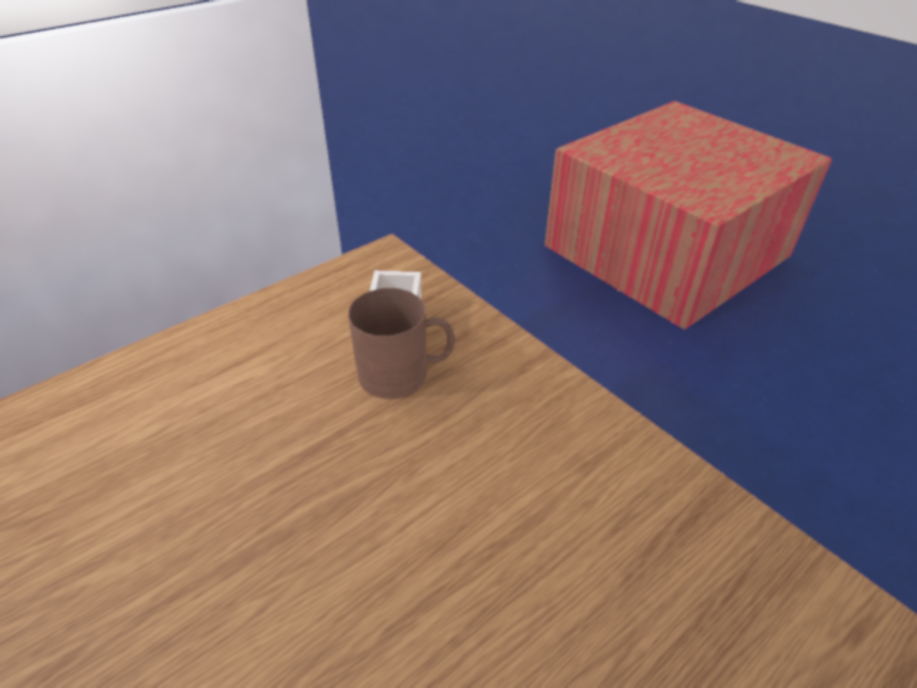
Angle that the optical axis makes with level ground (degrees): 42°
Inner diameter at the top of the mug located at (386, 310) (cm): 9cm
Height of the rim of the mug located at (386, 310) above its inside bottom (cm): 11cm
